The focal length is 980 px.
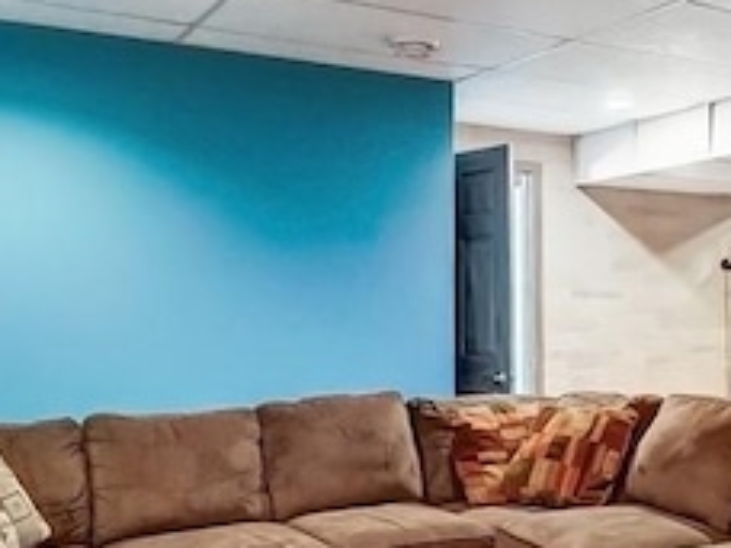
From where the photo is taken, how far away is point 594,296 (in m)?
6.38

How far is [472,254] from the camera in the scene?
515 cm

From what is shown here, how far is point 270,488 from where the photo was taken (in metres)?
3.78

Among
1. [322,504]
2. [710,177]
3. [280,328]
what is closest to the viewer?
[322,504]

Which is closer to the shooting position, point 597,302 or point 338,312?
point 338,312

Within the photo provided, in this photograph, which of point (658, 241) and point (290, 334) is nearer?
point (290, 334)

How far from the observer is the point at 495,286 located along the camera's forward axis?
5.01 metres

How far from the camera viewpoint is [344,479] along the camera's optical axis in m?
3.83

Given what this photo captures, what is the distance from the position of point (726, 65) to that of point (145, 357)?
278 centimetres

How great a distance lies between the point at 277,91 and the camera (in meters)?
4.54

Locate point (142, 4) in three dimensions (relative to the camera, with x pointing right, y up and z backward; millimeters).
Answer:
(-744, 951, -3801)

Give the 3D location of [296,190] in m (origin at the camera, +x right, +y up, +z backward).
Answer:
(-0.27, 0.37, -4.55)

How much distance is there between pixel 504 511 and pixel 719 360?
383 centimetres

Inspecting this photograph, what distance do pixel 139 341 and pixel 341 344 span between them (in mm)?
854

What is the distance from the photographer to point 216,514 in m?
3.66

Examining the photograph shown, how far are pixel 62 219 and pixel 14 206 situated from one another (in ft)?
0.54

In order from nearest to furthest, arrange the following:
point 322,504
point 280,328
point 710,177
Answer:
1. point 322,504
2. point 280,328
3. point 710,177

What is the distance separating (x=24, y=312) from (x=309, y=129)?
1.37 meters

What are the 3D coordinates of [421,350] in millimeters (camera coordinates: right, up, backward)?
(290, -376, -4803)

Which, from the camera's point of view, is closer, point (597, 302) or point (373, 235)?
point (373, 235)

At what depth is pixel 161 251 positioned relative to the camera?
4.33 meters

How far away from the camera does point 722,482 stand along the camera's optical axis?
3.13 metres

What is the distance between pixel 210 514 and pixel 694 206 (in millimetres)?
4430
